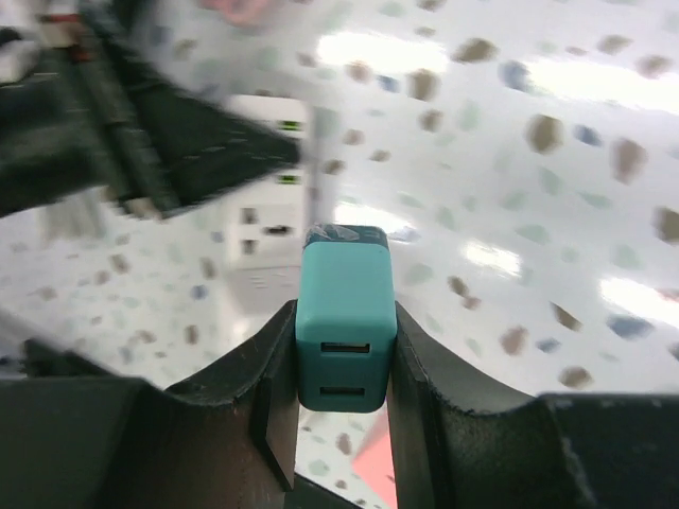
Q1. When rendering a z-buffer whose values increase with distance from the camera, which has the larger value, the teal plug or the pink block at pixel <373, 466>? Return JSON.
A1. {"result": "the pink block"}

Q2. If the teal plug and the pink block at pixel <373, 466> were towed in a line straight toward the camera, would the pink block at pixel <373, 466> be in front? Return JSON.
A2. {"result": "no"}

